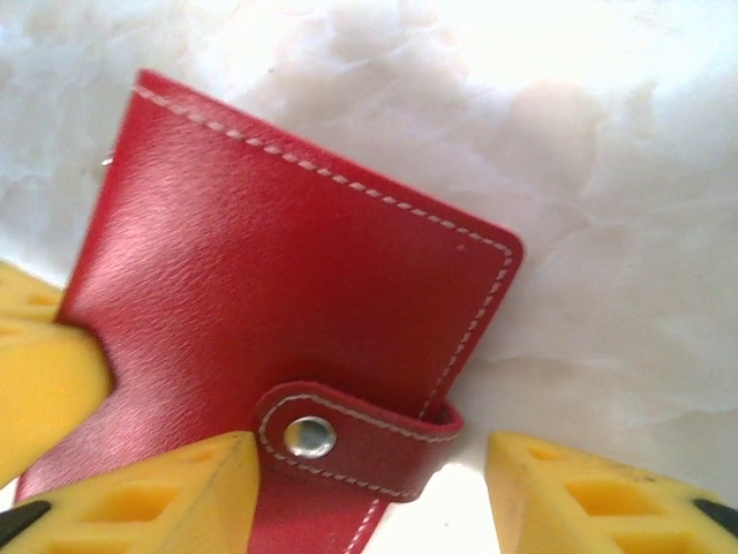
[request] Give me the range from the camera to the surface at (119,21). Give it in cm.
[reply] 16.1 centimeters
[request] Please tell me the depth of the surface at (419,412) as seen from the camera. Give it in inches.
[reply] 3.6 inches
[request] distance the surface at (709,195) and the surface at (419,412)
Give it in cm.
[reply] 6.8 centimeters
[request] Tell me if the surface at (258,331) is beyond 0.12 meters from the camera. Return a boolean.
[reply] false
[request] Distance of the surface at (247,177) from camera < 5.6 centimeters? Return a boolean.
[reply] false
